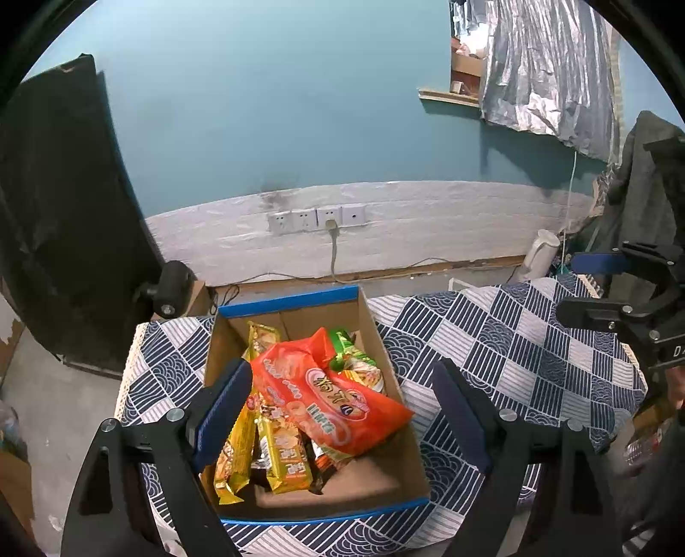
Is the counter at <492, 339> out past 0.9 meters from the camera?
no
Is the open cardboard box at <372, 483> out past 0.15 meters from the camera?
yes
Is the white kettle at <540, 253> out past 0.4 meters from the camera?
yes
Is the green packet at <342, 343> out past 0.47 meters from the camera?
no
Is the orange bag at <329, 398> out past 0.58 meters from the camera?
no
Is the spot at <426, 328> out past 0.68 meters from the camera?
no
